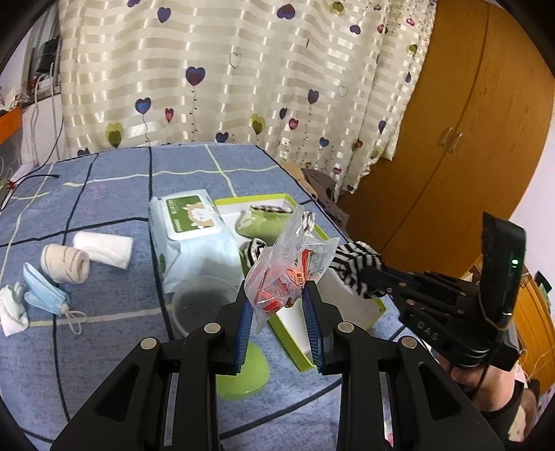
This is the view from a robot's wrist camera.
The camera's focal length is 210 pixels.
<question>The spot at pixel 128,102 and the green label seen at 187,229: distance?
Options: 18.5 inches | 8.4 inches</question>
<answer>18.5 inches</answer>
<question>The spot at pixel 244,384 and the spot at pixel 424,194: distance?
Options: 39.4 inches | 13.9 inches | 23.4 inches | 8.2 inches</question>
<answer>39.4 inches</answer>
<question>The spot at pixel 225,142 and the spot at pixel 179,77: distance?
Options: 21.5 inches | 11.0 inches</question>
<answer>11.0 inches</answer>
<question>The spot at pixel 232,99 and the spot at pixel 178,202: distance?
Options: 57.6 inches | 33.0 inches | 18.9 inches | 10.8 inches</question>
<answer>18.9 inches</answer>
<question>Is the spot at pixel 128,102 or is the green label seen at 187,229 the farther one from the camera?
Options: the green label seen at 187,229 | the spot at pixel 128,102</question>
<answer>the spot at pixel 128,102</answer>
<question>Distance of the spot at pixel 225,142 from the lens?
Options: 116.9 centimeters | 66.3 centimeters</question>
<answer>66.3 centimeters</answer>
